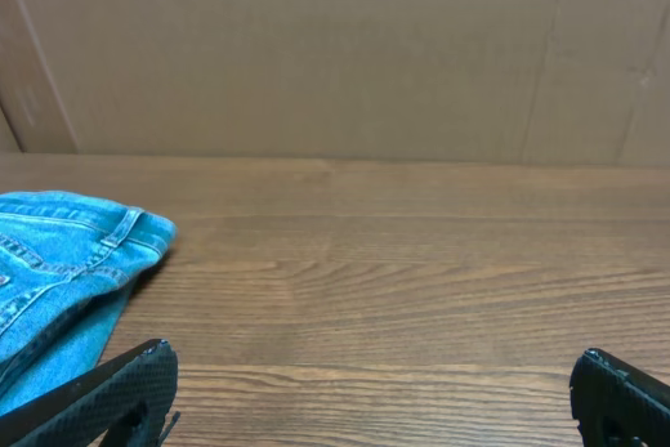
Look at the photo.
Of two statements, 'the waistband near (94, 213) is left of the centre' and 'the waistband near (94, 213) is right of the centre', which is false, the first or the second?

The second.

To get the waistband near (94, 213) farther from the gripper, should someone slide it left or right in the camera image?

Left.

